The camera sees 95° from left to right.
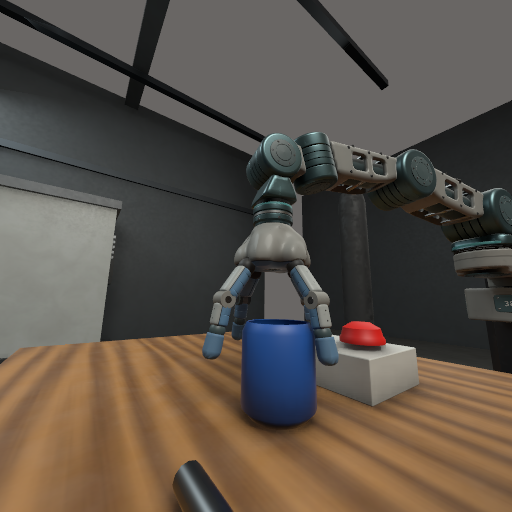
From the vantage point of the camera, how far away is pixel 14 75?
12.793 ft

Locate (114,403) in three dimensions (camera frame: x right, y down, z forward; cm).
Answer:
(-17.1, 17.9, 28.3)

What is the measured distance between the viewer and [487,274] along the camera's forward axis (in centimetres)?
51.7

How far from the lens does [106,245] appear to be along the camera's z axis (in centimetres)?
351.5

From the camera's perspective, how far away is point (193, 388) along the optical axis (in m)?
0.334

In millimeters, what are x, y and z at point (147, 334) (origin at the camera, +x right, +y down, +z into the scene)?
(-2102, 1521, 4536)

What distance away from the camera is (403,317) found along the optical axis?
592.6 cm

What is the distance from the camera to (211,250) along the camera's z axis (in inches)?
220.06

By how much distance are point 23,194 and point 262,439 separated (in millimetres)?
4262

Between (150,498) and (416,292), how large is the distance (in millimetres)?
6939

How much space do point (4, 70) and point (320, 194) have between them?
319.12 inches

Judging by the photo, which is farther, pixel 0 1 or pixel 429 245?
pixel 429 245

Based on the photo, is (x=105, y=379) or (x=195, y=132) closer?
(x=105, y=379)

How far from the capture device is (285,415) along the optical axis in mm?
226

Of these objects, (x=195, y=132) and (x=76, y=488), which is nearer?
(x=76, y=488)

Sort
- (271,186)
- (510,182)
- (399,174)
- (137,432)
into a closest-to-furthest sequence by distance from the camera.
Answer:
(137,432)
(271,186)
(399,174)
(510,182)

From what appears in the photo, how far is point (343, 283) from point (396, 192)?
64.1 cm

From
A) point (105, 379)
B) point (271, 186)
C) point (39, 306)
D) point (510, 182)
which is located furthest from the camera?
point (510, 182)

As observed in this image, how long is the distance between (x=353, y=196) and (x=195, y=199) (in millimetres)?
4965

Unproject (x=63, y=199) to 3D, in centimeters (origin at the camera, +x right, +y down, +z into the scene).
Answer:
(-270.3, -79.3, 328.7)

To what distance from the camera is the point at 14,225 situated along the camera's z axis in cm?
295.8

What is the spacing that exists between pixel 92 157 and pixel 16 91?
4.464 feet

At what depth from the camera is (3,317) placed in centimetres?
279.4
